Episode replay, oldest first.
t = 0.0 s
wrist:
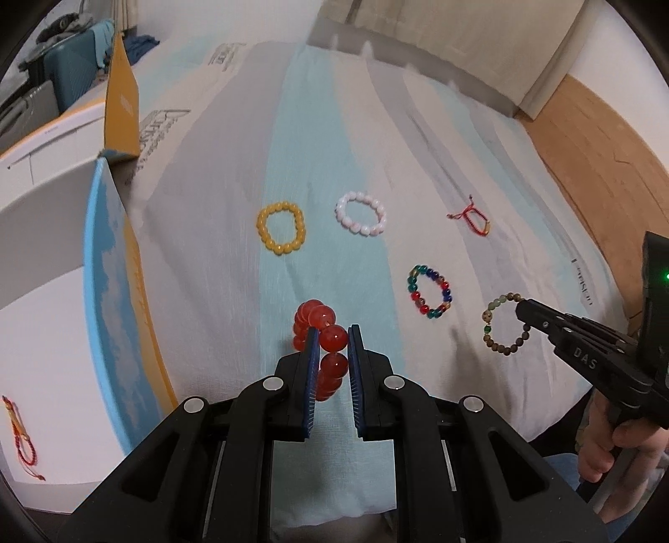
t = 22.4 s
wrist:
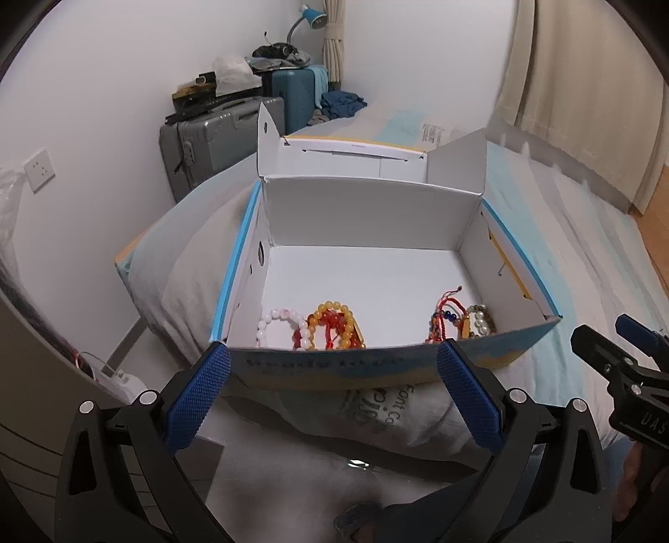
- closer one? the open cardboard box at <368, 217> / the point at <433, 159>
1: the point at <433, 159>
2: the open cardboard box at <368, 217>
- 2
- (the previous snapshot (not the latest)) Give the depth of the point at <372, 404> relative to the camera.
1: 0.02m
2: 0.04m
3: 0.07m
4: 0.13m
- 3
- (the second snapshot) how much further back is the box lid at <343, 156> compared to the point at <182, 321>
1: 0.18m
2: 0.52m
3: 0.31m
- 1
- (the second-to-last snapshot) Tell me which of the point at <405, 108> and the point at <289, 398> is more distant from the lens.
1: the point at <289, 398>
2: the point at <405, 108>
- 2
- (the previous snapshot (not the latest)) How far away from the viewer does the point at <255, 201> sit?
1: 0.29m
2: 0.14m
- 1
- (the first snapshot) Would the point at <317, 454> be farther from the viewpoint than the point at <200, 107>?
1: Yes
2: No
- 2
